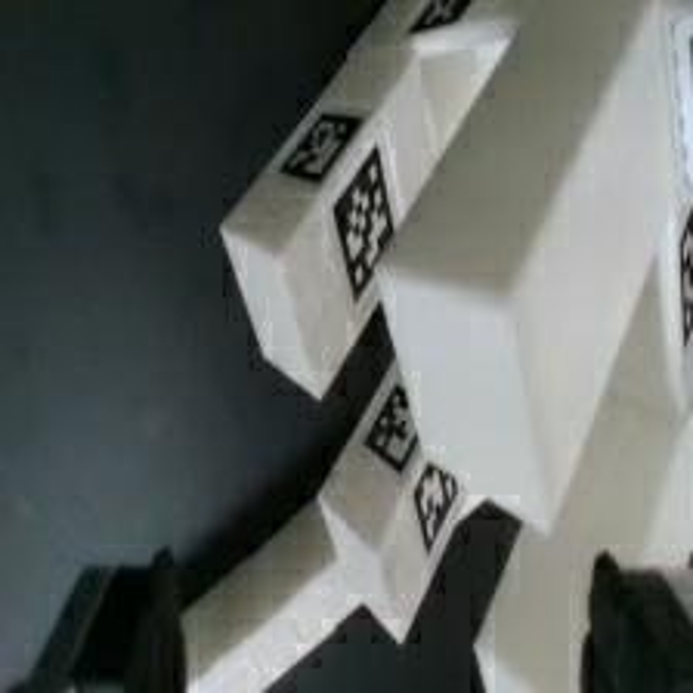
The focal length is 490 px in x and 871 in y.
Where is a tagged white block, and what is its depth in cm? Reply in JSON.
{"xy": [512, 286], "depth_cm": 8.5}
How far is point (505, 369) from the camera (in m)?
0.088
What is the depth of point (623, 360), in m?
0.155
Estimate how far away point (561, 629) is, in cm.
13.7
